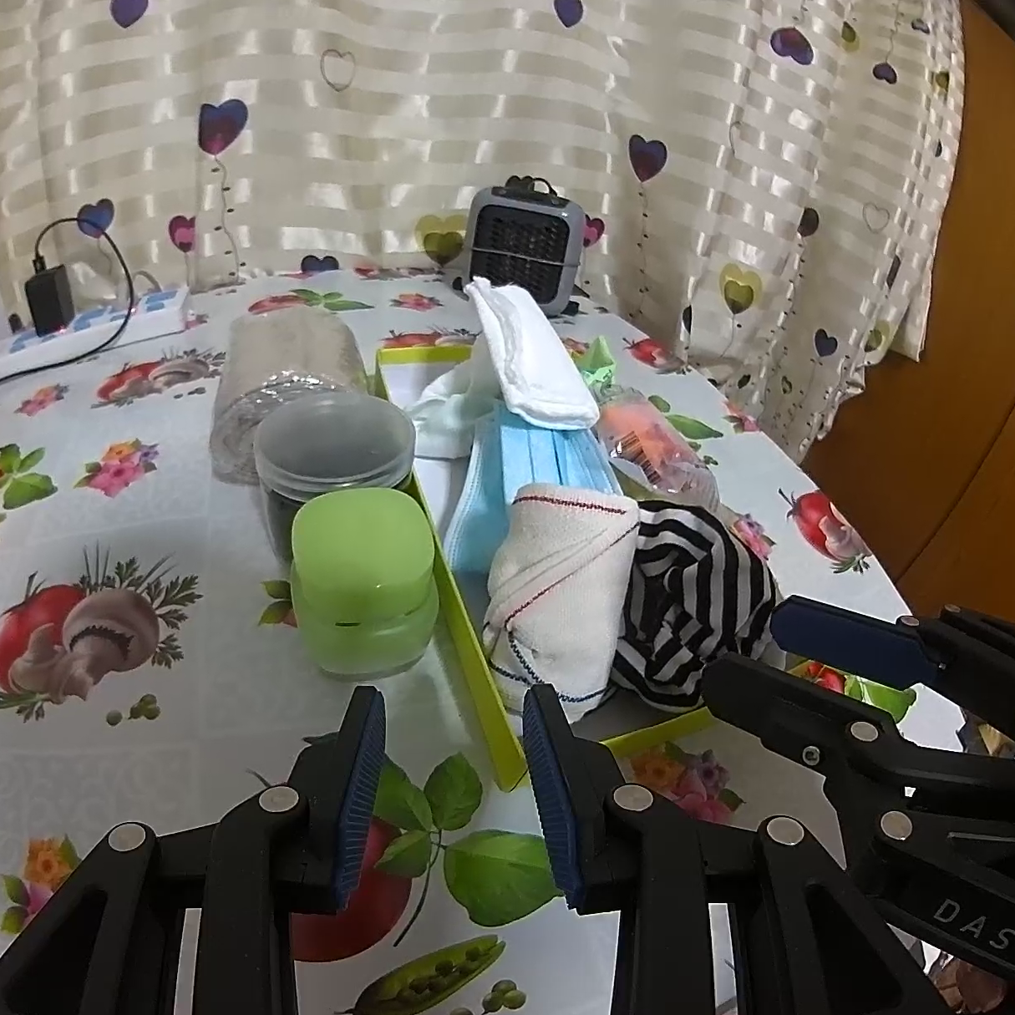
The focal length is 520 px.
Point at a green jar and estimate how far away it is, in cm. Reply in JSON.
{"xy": [365, 593], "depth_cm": 15.9}
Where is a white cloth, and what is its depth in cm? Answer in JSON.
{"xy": [560, 570], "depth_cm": 15.7}
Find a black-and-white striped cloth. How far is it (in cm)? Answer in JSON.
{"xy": [703, 597], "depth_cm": 17.1}
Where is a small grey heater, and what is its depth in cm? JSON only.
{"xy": [523, 235], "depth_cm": 43.4}
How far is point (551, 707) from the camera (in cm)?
10.5
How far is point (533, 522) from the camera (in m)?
0.17
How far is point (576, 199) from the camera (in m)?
0.54
